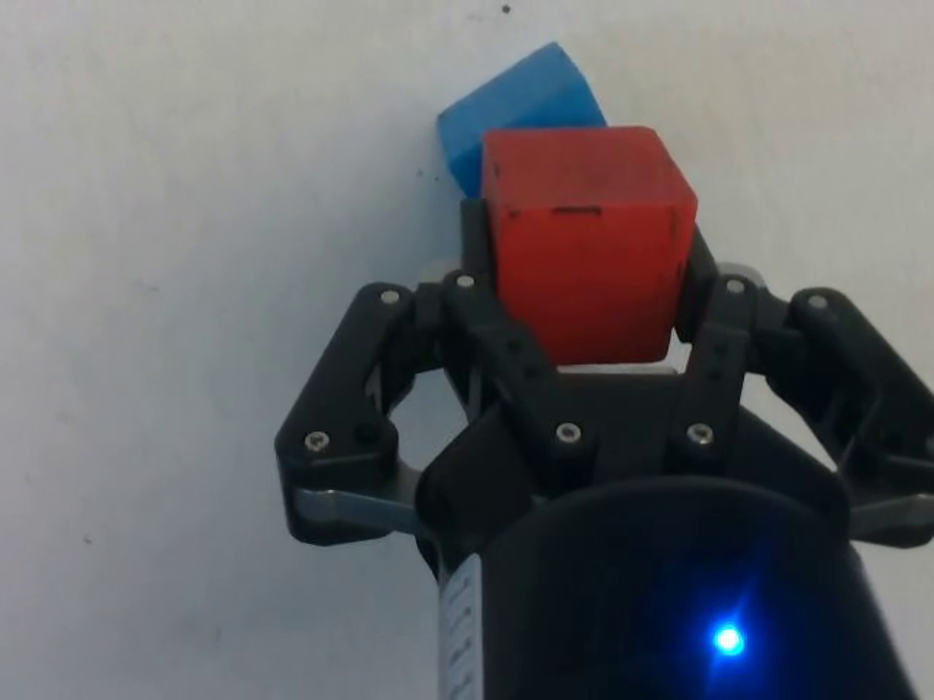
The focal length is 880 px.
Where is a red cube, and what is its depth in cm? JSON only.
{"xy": [569, 258], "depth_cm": 19.3}
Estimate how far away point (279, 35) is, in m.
0.300
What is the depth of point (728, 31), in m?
0.315
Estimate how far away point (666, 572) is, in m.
0.112
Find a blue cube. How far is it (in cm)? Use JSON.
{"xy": [543, 94], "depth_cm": 27.7}
